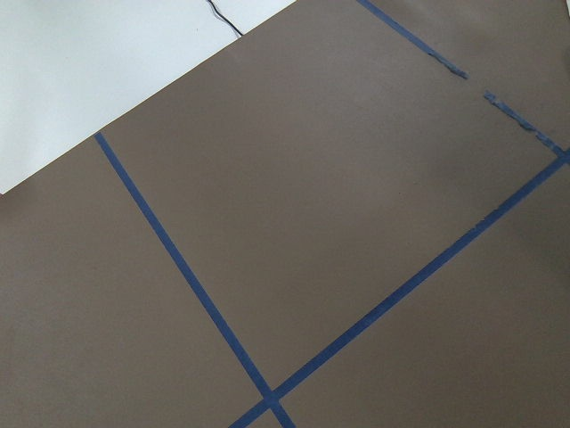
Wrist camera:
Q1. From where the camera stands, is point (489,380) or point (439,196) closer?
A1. Point (489,380).

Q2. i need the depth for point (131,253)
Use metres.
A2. 0.473 metres.

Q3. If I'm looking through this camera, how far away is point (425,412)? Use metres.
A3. 0.372 metres.

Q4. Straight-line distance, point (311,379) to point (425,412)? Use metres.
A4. 0.106 metres.

